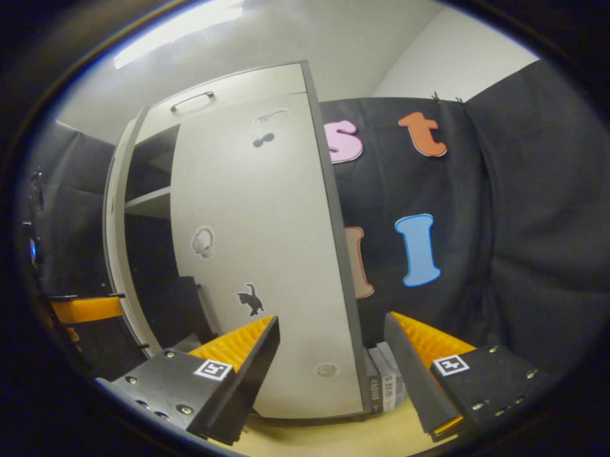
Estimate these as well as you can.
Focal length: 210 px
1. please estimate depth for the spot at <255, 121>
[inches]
12.3
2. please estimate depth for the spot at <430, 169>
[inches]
27.6
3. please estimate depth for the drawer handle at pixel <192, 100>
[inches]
13.0
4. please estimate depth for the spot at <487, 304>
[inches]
23.9
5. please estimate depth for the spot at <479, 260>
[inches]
24.7
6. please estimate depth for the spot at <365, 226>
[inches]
29.2
